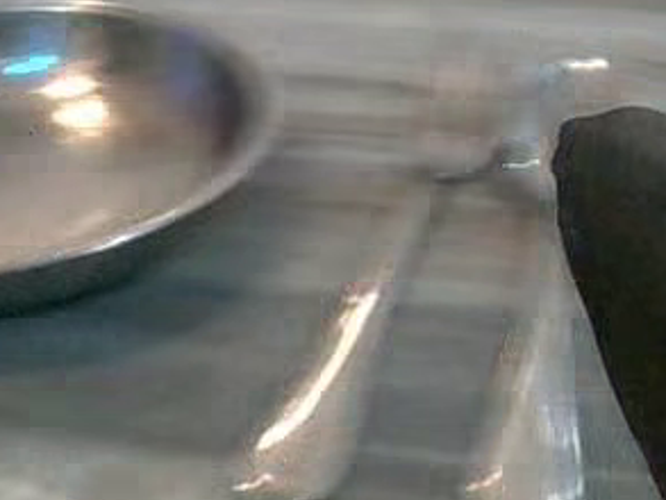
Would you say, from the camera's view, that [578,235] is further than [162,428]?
No

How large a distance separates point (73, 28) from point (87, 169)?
0.209 feet

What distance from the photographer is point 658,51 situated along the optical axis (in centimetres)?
38.3

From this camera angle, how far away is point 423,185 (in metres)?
0.291

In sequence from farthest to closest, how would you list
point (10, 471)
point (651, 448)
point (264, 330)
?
point (264, 330), point (10, 471), point (651, 448)

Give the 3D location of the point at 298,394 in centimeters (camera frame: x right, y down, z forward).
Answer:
(-0.8, 3.2, 21.7)

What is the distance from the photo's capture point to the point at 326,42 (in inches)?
14.64

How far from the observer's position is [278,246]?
261 millimetres

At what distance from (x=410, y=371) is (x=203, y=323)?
52 millimetres

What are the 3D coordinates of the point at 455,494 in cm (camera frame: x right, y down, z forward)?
(2.4, 4.8, 19.9)

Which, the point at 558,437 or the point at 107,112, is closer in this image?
the point at 558,437

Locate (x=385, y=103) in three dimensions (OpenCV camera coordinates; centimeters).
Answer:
(1.8, -5.2, 33.1)

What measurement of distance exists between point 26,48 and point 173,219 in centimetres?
12.7

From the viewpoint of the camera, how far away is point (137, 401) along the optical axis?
21.2cm

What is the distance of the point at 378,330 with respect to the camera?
236 mm

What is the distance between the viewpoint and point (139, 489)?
0.194 metres

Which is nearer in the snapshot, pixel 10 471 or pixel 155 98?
pixel 10 471

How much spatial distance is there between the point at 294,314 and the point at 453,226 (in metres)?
0.061

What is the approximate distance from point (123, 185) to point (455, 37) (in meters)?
0.173

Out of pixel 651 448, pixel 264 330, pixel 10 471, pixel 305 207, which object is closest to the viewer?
pixel 651 448

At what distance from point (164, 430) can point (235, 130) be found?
0.097 meters

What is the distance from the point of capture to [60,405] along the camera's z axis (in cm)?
20.9

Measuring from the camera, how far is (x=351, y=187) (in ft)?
0.942
